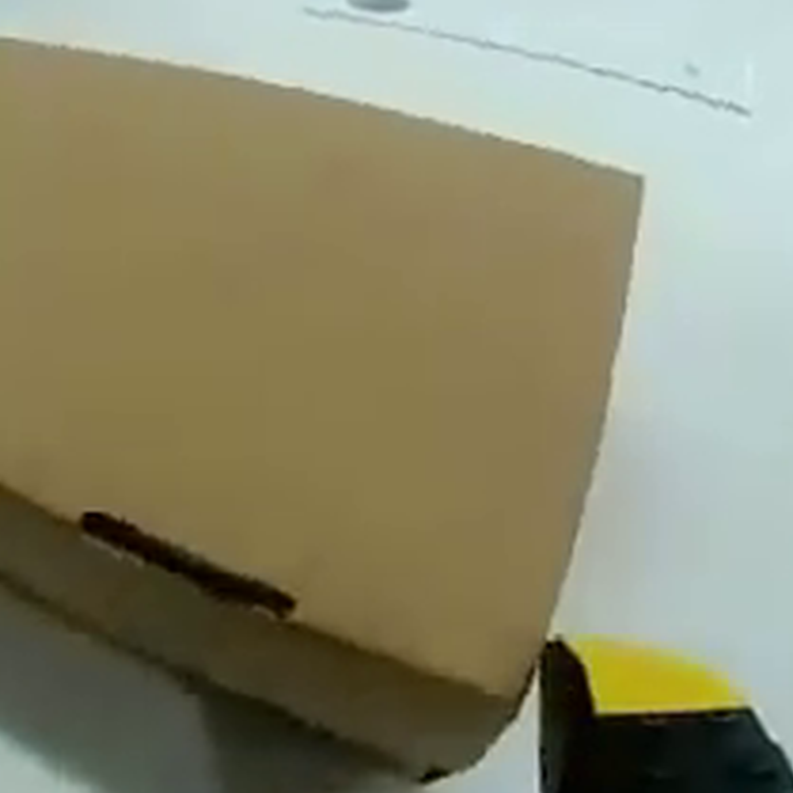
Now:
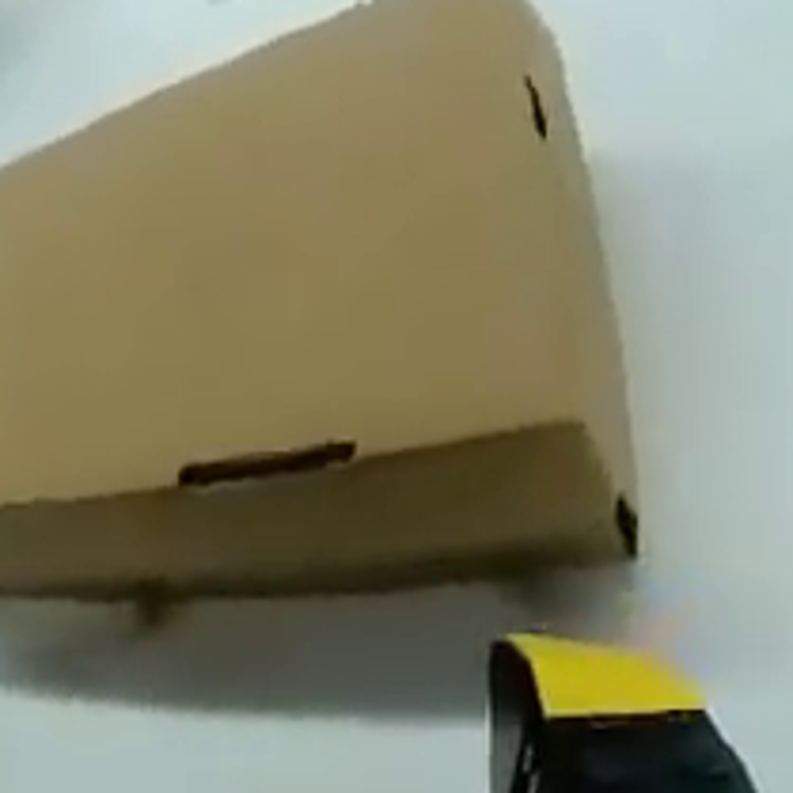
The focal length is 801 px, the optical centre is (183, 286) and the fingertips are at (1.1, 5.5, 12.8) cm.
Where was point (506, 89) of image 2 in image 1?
[593, 323]
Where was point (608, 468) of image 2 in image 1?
[484, 742]
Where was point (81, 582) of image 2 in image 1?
out of view
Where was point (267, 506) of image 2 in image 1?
[144, 585]
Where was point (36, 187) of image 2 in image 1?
[55, 84]
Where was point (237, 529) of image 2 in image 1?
[97, 580]
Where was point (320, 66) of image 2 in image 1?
[411, 165]
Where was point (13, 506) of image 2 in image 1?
out of view
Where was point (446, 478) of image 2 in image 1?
[322, 659]
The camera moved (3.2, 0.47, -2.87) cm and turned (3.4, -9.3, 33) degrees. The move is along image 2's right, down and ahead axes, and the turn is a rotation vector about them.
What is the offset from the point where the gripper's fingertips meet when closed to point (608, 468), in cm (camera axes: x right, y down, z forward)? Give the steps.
Match in image 1: (484, 742)
Lens distortion: too large to triangulate
Depth by eye ≈ 13.9 cm
Right of the camera ≈ 8.4 cm
Down from the camera ≈ 3.6 cm
From the fingertips = (right, down, depth) - fingertips = (8.4, 3.6, 13.9) - (1.1, 5.5, 12.8) = (7.3, -1.9, 1.1) cm
Would the fingertips close on that exact spot? no
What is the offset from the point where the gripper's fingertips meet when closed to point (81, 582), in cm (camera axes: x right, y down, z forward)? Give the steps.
Match in image 1: out of view, so can't triangulate
Depth by eye ≈ 24.9 cm
Right of the camera ≈ -3.4 cm
Down from the camera ≈ 9.7 cm
From the fingertips = (right, down, depth) - fingertips = (-3.4, 9.7, 24.9) - (1.1, 5.5, 12.8) = (-4.5, 4.2, 12.1) cm
Would the fingertips close on that exact spot? no
